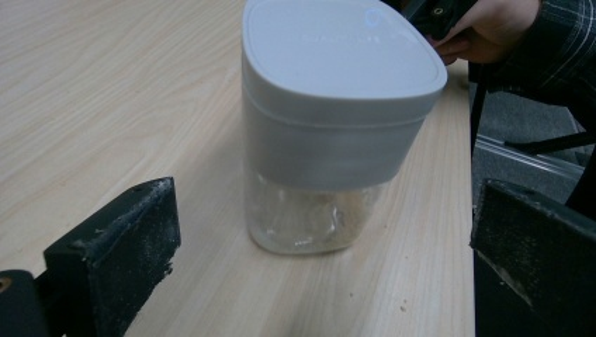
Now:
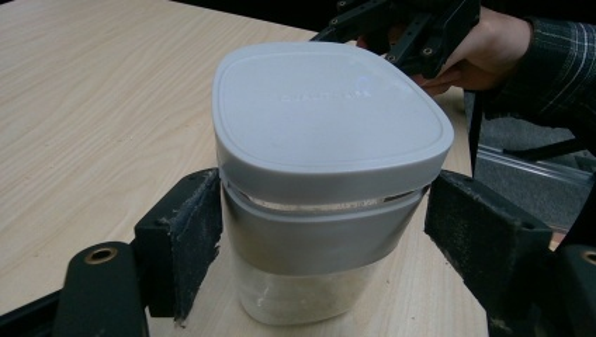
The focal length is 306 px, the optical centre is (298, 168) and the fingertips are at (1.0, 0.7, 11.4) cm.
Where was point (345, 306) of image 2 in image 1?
[345, 241]
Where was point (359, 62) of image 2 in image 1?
[373, 12]
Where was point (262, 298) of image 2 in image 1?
[269, 223]
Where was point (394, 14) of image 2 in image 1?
out of view
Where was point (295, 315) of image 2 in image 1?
[299, 243]
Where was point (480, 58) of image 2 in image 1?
[487, 27]
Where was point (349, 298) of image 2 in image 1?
[349, 232]
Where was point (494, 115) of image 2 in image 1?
[496, 88]
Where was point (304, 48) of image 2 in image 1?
out of view
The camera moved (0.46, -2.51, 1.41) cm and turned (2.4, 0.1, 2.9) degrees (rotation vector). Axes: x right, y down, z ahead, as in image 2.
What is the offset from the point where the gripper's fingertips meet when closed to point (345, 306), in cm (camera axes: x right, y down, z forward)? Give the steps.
Same point in image 1: (345, 241)
Lens distortion: small
Corrected for the turn = (345, 241) rotated by (-2.4, -0.1, -2.9) degrees = (349, 252)
Parallax in y = 252 - 306 = -54 px
Pixels from centre = 252 - 168 = 84 px
Depth = (focal length * move down - pixels from centre * move ahead) / parallax = (306 * (-2.51) - 84 * 1.41) / (-54) = (-768.06 - 118.44) / (-54) = -886.5 / (-54) = 16.4 cm
Right of the camera = (x - centre x) * depth / focal length = (345 - 298) * 16.4 / 306 = 2.5 cm
Down from the camera = (y - centre y) * depth / focal length = (306 - 168) * 16.4 / 306 = 7.4 cm
From the fingertips = (right, down, depth) - fingertips = (2.5, 7.4, 16.4) - (1.0, 0.7, 11.4) = (1.5, 6.7, 5.0) cm
Would the fingertips close on that exact spot? no
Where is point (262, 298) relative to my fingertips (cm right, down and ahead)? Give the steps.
Same point in image 1: (269, 223)
Lens distortion: small
Corrected for the turn = (269, 223) rotated by (-2.4, -0.1, -2.9) degrees = (271, 238)
Parallax in y = 238 - 298 = -60 px
Pixels from centre = 238 - 168 = 70 px
Depth = (focal length * move down - pixels from centre * move ahead) / parallax = (306 * (-2.51) - 70 * 1.41) / (-60) = (-768.06 - 98.7) / (-60) = -866.76 / (-60) = 14.4 cm
Right of the camera = (x - centre x) * depth / focal length = (262 - 298) * 14.4 / 306 = -1.7 cm
Down from the camera = (y - centre y) * depth / focal length = (298 - 168) * 14.4 / 306 = 6.1 cm
From the fingertips = (right, down, depth) - fingertips = (-1.7, 6.1, 14.4) - (1.0, 0.7, 11.4) = (-2.7, 5.4, 3.0) cm
Would the fingertips close on that exact spot? no
